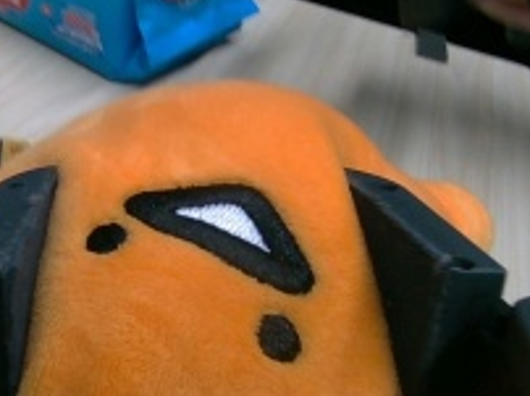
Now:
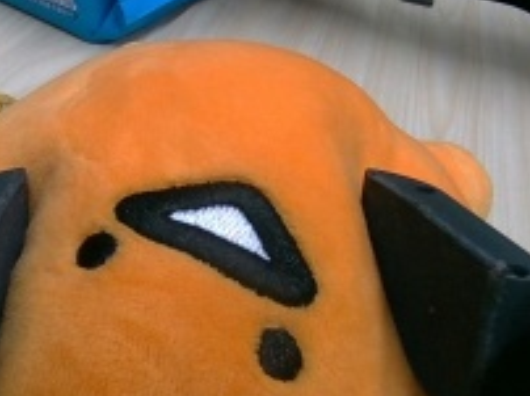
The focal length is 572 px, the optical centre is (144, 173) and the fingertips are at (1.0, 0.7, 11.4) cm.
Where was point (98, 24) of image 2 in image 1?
[122, 64]
